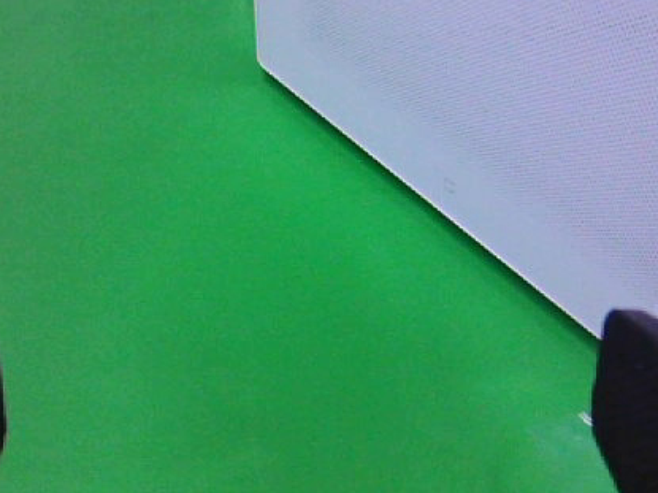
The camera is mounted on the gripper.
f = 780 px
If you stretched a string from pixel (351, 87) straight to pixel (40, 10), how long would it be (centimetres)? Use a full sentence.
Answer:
Pixel (40, 10) lies at a distance from pixel (351, 87) of about 28.3 cm.
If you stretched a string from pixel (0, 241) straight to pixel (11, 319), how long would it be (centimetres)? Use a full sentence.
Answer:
Pixel (11, 319) lies at a distance from pixel (0, 241) of about 5.6 cm.
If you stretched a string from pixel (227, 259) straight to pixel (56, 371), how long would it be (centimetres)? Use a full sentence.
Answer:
Pixel (56, 371) lies at a distance from pixel (227, 259) of about 11.0 cm.
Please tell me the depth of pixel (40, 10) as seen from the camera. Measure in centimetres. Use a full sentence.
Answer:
The estimated depth of pixel (40, 10) from the camera is 59.3 cm.
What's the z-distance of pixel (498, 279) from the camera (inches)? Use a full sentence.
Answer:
Pixel (498, 279) appears at a camera distance of 17.8 in.
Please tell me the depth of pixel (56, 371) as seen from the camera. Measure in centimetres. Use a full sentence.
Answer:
From where the picture was taken, pixel (56, 371) is about 41.2 cm away.
